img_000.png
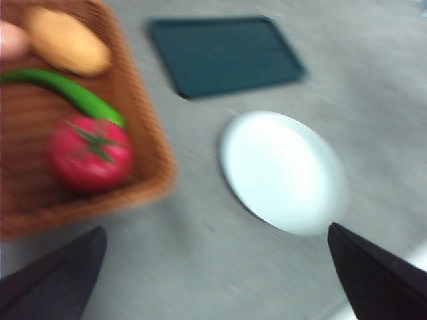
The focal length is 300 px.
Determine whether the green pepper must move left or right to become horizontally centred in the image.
Right
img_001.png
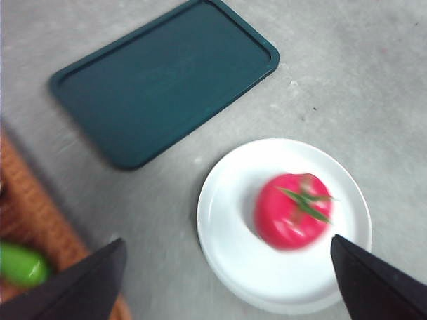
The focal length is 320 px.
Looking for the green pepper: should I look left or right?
Left
